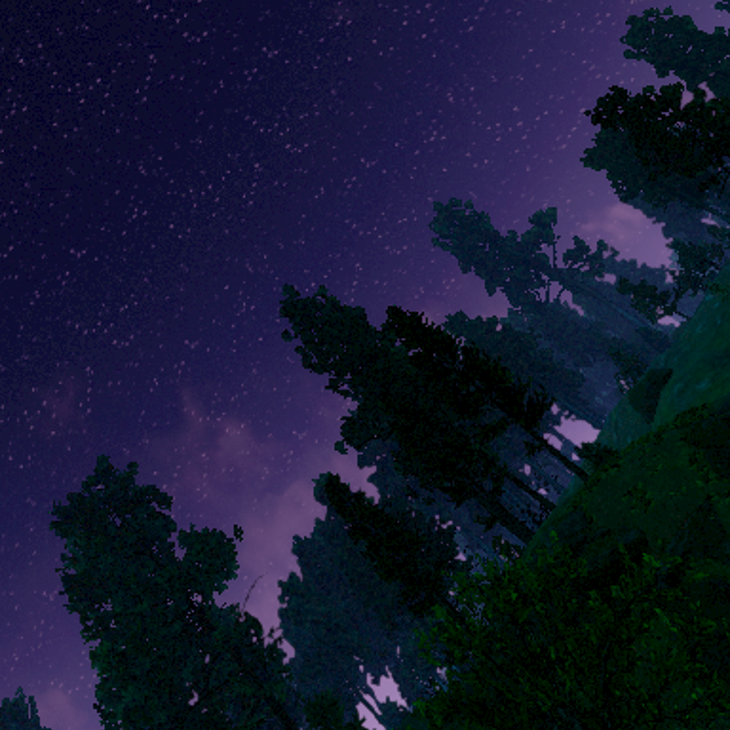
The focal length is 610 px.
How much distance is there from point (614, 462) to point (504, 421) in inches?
327

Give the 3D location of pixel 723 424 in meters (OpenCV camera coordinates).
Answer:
(15.18, 2.30, 29.56)

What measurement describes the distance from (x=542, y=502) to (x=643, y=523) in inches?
1281

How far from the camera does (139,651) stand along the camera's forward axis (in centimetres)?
7117

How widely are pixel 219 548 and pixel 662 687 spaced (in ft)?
206

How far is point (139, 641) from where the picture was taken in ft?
219

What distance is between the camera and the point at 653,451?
32.8 metres

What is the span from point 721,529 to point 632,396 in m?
56.0

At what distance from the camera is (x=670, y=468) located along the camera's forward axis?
102 feet

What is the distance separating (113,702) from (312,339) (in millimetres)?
52597

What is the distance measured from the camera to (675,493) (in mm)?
30144

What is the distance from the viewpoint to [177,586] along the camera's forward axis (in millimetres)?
70535

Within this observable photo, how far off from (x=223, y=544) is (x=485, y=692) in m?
43.3

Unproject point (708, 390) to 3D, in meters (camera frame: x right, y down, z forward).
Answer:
(32.92, 1.86, 66.28)

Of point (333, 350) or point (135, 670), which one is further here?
point (135, 670)

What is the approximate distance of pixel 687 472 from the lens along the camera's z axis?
30.4 meters

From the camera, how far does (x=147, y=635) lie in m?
68.4

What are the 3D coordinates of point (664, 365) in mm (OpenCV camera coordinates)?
(36059, -643, 82142)

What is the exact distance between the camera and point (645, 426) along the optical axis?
270 ft
